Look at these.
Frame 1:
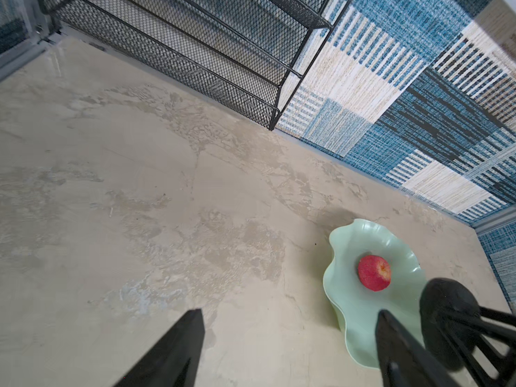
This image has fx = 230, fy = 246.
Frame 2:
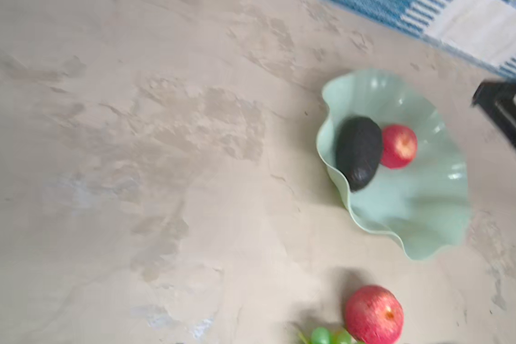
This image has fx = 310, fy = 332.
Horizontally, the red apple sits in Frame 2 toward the right.
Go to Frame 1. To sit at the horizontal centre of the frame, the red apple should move left.
